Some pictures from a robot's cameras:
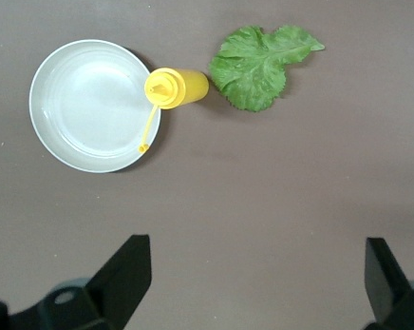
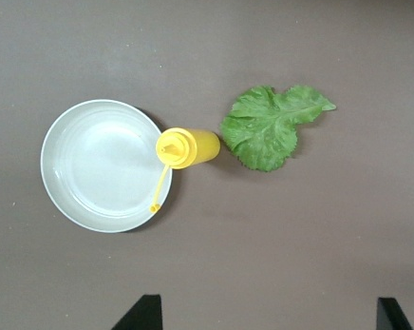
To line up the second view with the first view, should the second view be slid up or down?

up

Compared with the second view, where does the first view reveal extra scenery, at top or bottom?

bottom

